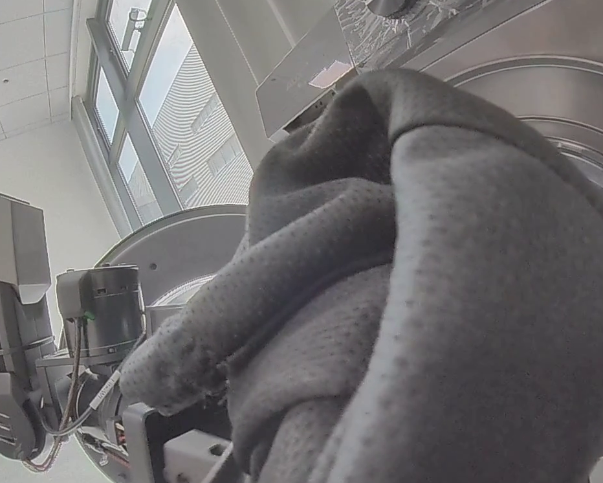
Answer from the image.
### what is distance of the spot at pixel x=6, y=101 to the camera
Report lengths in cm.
244.6 centimeters

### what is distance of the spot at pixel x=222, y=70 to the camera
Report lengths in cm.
112.5 centimeters

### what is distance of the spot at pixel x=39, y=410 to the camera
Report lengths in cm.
17.4 centimeters

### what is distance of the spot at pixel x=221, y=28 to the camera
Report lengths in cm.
103.4 centimeters

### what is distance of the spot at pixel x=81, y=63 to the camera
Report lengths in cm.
272.9 centimeters

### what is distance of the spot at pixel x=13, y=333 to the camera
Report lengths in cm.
18.1 centimeters

